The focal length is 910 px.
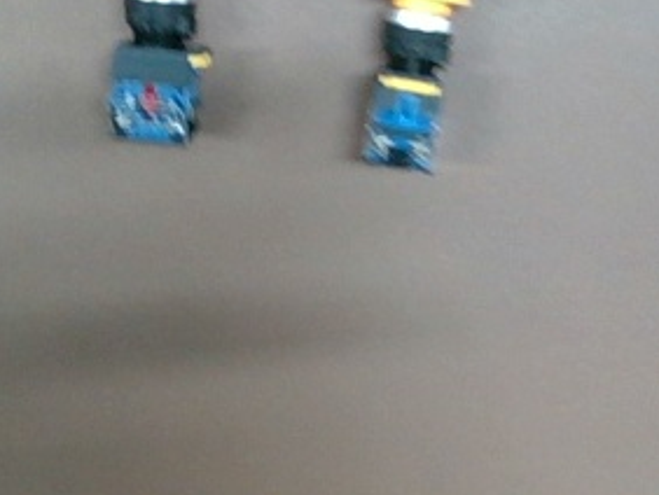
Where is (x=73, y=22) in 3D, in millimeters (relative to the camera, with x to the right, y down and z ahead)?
(-112, -99, 411)

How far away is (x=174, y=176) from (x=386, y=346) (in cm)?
13.0

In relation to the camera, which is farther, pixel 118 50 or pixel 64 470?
pixel 64 470

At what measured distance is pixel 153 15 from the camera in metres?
0.38

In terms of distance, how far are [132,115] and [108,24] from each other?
0.05 metres

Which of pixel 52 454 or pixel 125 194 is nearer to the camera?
pixel 125 194

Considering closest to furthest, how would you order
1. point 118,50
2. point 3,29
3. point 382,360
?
point 118,50 → point 3,29 → point 382,360

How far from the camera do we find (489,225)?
0.42 metres

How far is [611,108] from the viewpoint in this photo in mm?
409

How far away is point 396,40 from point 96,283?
184mm

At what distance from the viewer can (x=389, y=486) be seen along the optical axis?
0.46 metres

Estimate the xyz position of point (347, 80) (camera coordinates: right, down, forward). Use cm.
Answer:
(0.8, -7.5, 41.1)

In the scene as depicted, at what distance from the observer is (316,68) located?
411 mm

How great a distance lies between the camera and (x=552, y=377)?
0.44 m

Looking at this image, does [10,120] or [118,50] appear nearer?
[118,50]

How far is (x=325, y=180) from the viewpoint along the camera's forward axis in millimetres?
424

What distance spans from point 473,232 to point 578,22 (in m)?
0.11

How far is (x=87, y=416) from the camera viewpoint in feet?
1.51

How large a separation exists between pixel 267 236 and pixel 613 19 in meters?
0.19

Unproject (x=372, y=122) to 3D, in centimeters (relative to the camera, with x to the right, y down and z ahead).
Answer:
(1.9, -5.3, 38.5)

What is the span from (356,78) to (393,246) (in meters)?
0.08

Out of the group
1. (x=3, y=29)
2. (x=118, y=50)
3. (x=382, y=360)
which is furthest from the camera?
(x=382, y=360)

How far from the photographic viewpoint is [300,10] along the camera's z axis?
405 mm
